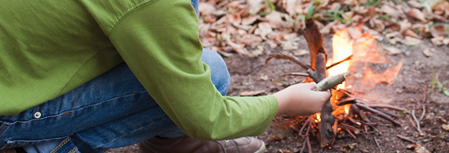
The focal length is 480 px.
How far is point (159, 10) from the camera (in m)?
0.809
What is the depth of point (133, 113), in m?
1.069
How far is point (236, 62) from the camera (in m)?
1.746
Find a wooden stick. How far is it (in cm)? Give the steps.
Pixel: (378, 113)
Edge pixels: (355, 103), (400, 124)
Apparent span = sqrt((400 - 355)^2 + (124 - 103)^2) = 50 px
Real span: about 14.0 cm
Depth = focal length * real span / apparent span = 480 * 14.0 / 50 = 134.4 cm
